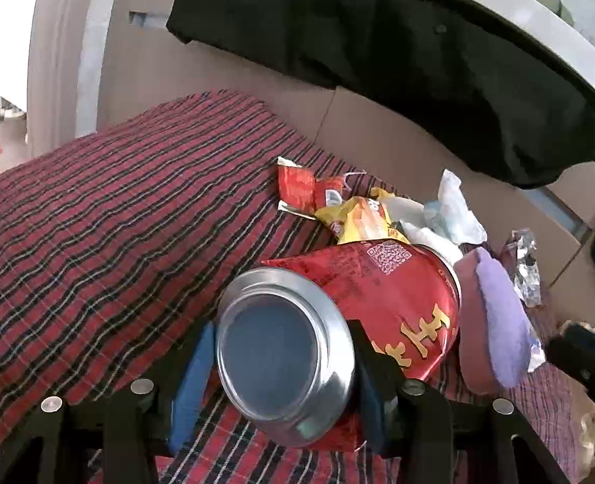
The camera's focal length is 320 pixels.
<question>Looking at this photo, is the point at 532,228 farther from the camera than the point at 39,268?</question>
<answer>Yes.</answer>
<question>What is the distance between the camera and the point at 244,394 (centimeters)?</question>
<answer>9</answer>
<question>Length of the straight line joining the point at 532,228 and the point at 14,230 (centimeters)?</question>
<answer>57</answer>
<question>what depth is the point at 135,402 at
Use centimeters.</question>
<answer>6</answer>
